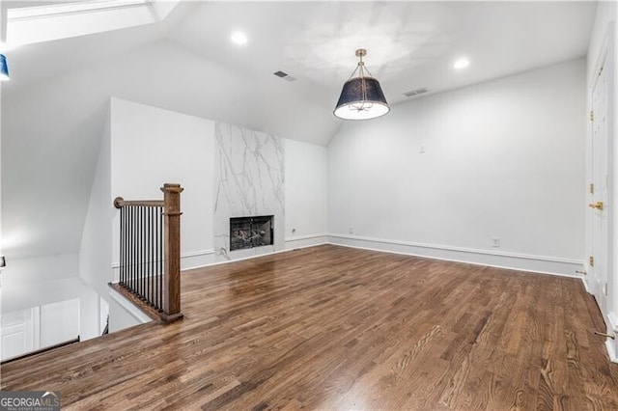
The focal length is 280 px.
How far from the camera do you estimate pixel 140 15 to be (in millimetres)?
2623

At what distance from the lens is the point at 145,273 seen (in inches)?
134

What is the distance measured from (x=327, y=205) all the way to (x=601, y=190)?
4585mm

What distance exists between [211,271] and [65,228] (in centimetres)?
239

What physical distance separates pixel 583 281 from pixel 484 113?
263 cm

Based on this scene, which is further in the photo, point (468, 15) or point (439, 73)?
point (439, 73)

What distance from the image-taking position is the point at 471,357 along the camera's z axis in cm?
184

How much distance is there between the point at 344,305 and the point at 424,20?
2997 mm

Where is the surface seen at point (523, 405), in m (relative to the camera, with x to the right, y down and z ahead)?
(1.09, 1.02, 1.41)

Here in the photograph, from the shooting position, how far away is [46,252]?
4414mm

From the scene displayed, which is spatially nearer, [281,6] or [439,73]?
[281,6]

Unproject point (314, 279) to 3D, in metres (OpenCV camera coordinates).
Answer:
(0.07, 0.97, 3.67)

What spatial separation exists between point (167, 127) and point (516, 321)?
4.65 meters

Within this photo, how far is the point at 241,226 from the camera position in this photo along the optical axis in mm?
5031

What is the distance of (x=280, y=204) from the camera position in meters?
5.60

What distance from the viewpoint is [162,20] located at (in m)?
2.72

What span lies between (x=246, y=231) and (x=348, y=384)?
3825 mm

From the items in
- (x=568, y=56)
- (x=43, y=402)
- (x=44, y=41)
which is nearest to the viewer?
(x=43, y=402)

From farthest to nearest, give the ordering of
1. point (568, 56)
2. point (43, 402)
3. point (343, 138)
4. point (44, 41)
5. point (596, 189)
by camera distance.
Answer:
point (343, 138) → point (568, 56) → point (596, 189) → point (44, 41) → point (43, 402)

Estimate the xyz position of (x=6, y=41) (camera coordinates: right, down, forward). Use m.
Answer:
(-2.20, -1.20, 2.02)

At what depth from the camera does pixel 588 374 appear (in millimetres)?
1654

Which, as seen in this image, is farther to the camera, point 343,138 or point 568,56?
point 343,138

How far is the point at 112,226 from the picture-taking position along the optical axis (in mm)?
3504
